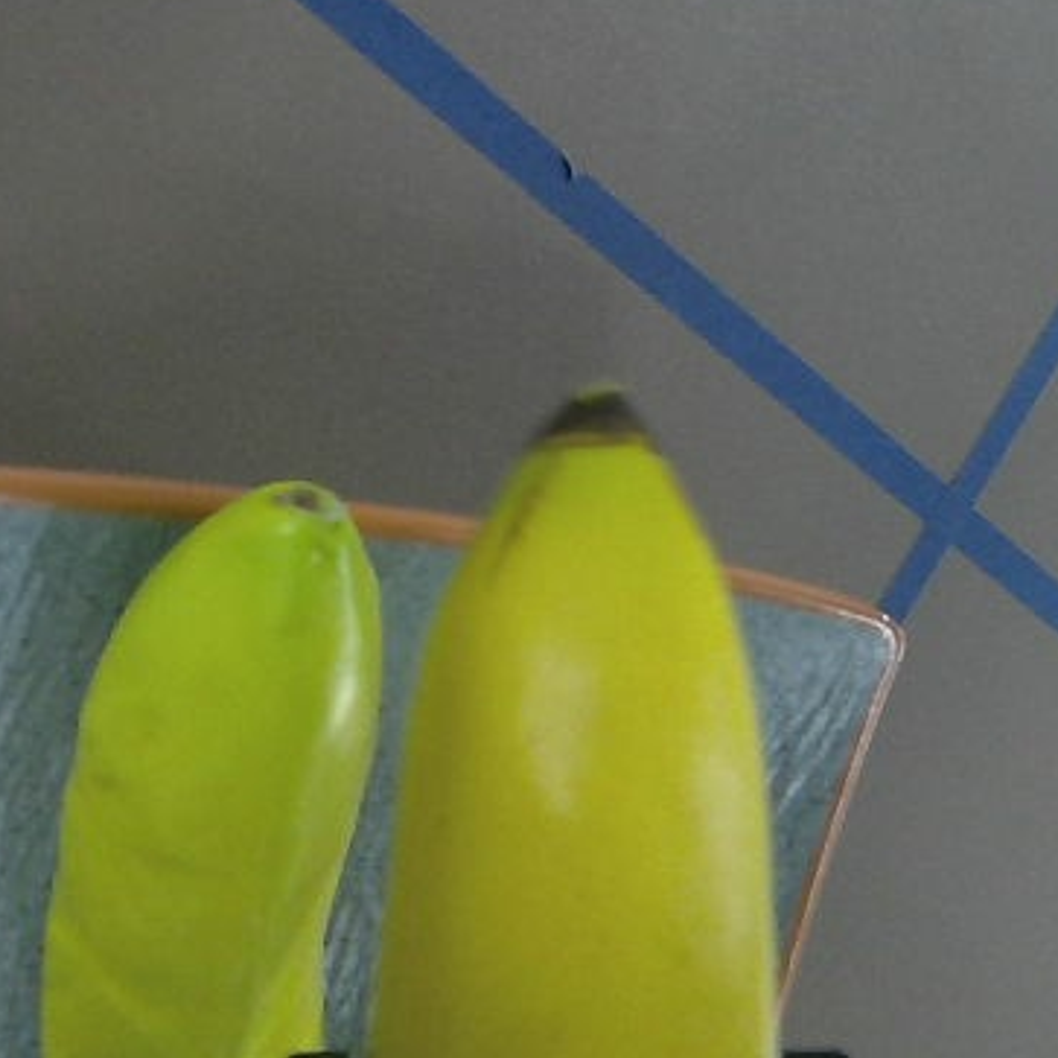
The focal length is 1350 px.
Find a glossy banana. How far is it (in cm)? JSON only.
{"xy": [231, 700], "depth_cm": 15.4}
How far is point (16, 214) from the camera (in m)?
0.212
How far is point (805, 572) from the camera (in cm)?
30.3
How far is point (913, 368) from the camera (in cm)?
30.5
